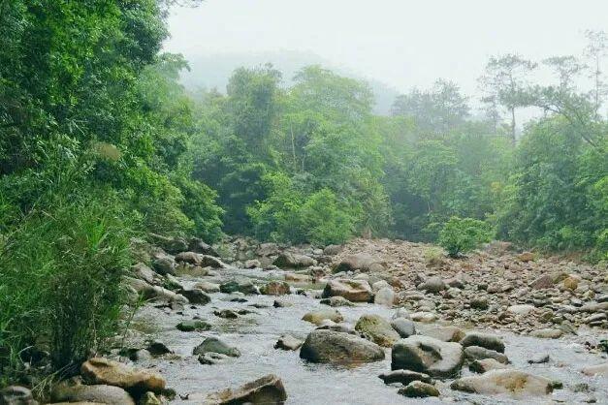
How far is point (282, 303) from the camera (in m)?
10.266
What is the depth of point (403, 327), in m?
7.551
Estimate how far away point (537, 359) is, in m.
6.234
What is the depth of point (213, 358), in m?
6.027
